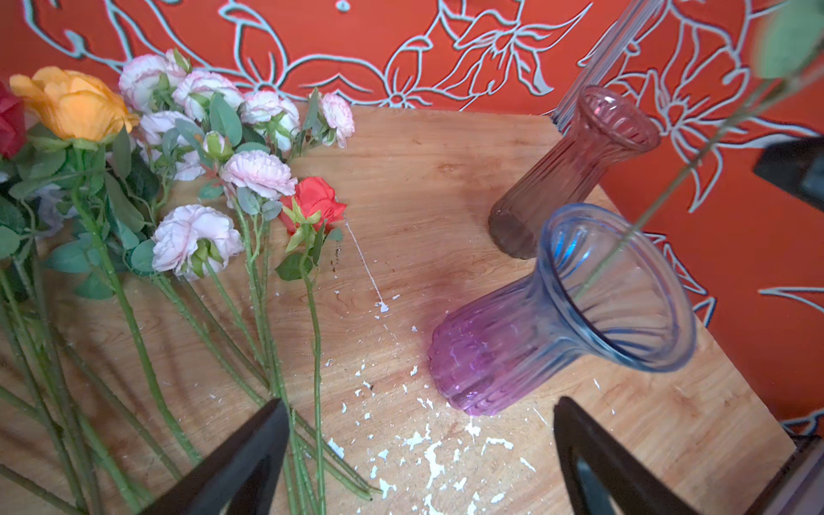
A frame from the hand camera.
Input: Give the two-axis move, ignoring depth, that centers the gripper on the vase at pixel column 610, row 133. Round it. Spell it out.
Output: right: eight inches, up: two inches
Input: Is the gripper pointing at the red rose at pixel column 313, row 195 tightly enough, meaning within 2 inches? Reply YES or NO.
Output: NO
